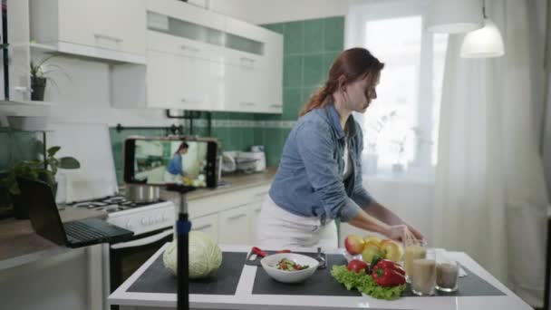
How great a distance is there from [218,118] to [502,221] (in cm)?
227

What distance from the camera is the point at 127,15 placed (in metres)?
2.48

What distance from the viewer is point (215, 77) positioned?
10.6 feet

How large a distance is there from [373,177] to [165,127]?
1.64 m

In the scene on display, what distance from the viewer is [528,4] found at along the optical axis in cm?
303

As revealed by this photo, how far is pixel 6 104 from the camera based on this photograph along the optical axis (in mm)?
2234

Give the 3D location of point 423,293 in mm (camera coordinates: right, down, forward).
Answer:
(415, 387, 1284)

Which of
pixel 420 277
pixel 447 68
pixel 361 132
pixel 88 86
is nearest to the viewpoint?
pixel 420 277

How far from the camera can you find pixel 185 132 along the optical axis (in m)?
3.41

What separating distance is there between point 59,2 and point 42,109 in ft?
1.96

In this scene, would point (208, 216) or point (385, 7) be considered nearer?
point (208, 216)

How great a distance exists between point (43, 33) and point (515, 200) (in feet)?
10.0

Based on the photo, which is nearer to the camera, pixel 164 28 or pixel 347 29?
pixel 164 28

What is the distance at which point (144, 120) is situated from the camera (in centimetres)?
306

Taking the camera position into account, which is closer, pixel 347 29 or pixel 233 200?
pixel 233 200

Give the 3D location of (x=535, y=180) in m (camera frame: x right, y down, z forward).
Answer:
(1.75, 0.17, 3.08)

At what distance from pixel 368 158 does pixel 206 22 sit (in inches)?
62.9

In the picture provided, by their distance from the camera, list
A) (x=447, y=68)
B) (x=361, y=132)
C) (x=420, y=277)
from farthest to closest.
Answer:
(x=447, y=68) → (x=361, y=132) → (x=420, y=277)

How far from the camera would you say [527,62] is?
3.00 m

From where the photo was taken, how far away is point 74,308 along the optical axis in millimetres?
2061

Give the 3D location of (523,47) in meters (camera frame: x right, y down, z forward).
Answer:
(1.62, -0.70, 3.00)

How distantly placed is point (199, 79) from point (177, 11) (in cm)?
46

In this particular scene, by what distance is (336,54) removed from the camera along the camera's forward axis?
386 centimetres
